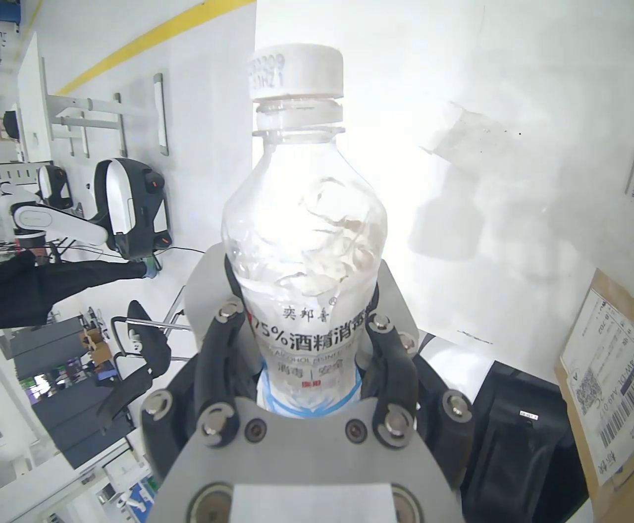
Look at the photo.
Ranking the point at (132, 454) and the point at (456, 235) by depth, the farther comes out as the point at (132, 454).
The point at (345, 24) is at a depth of 25 cm.
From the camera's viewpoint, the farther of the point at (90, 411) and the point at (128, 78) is the point at (90, 411).
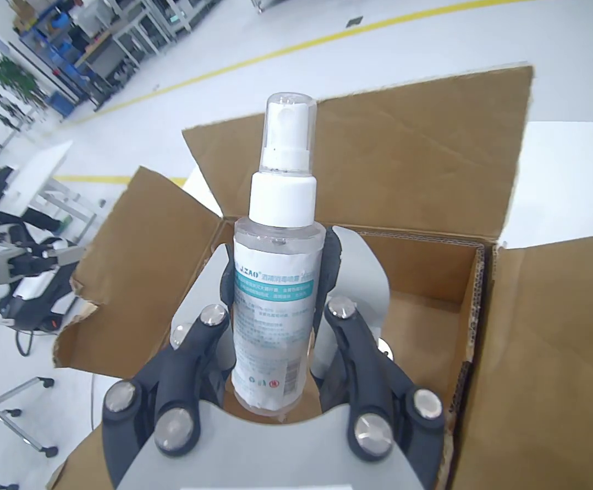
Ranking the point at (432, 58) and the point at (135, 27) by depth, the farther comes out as the point at (135, 27).
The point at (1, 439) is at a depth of 141 cm.
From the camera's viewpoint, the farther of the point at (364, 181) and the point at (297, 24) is the point at (297, 24).
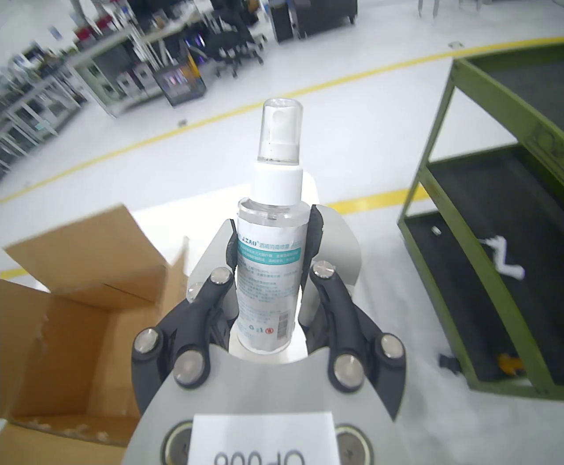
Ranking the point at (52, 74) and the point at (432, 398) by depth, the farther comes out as the point at (52, 74).
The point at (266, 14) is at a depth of 369 cm.
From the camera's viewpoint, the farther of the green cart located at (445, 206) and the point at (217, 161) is the point at (217, 161).
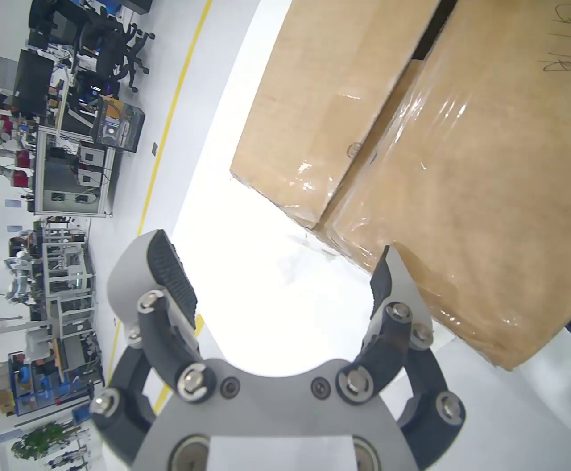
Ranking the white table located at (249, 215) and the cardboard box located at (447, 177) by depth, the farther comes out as the white table.
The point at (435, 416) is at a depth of 6 cm.
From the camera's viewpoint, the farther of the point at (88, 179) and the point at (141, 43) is the point at (88, 179).
